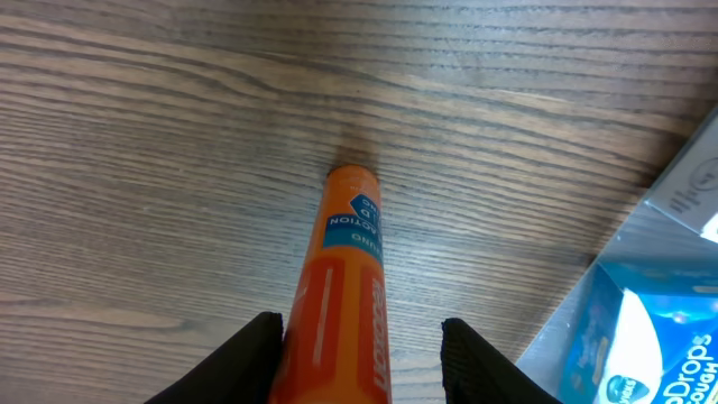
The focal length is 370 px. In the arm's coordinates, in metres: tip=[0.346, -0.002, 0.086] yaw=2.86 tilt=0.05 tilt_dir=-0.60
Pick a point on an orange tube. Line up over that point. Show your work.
Orange tube: at (332, 372)
Where the gripper would land: (368, 190)
Error right in the picture ≈ -0.004 m
Error up in the picture ≈ 0.009 m (measured in the arm's xy plane; from this camera angle, the point appears below the landing spot)
Picture right, in the arm's axes = (cos(yaw), sin(yaw)) = (cos(2.86), sin(2.86)) = (-0.961, 0.278)
Picture up, in the arm's axes = (-sin(yaw), cos(yaw)) = (-0.278, -0.961)
Move = error right × picture right + error up × picture up = -0.004 × (-0.961, 0.278) + 0.009 × (-0.278, -0.961) = (0.001, -0.010) m
Goal = tip + move = (0.346, -0.002) + (0.001, -0.010) = (0.347, -0.012) m
Distance to move = √(0.001² + (-0.010)²) = 0.010 m
Lined up to begin with (within 0.02 m)? 0.010 < 0.02, so yes
